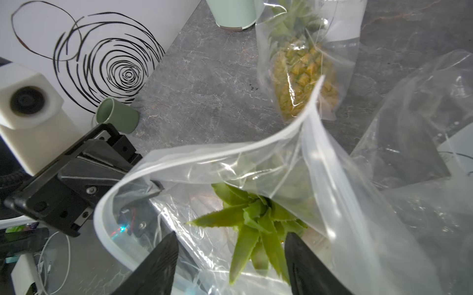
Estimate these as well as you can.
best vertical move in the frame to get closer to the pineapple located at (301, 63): up
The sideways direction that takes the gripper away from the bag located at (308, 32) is left.
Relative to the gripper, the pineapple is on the right.
